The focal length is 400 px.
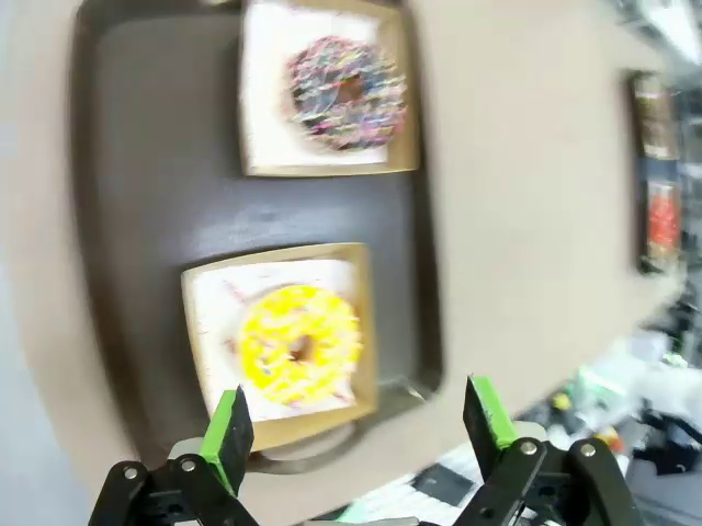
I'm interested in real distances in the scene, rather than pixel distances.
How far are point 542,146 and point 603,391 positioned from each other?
0.693 meters

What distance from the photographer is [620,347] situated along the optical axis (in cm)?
85.0

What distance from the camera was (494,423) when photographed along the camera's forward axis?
116 millimetres

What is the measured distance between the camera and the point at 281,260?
11.82 inches

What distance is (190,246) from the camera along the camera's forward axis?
276 mm

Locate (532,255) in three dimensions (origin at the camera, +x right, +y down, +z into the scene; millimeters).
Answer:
(217, -15, 439)

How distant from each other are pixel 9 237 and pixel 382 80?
0.308 meters

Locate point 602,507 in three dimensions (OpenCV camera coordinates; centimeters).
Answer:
(6.4, 6.0, 7.2)

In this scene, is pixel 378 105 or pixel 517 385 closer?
pixel 378 105

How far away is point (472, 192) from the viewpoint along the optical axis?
0.387 meters

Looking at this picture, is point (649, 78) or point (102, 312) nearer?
point (102, 312)

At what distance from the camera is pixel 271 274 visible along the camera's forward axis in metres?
0.296

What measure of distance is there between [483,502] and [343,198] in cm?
27.0

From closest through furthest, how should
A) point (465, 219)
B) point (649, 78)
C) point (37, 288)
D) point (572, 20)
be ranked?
1. point (37, 288)
2. point (465, 219)
3. point (572, 20)
4. point (649, 78)

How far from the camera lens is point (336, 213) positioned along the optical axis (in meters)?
0.322

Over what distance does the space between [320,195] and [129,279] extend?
0.162 metres

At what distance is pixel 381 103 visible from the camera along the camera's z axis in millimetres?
281

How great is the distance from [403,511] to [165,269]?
0.556m

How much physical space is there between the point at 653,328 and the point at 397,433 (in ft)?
8.114

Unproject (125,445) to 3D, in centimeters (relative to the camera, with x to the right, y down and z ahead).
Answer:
(-18.1, 14.3, 26.2)

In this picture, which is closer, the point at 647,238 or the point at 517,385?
the point at 517,385

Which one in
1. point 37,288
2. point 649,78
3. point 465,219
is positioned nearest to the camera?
point 37,288

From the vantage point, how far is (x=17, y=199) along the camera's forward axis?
21.4cm
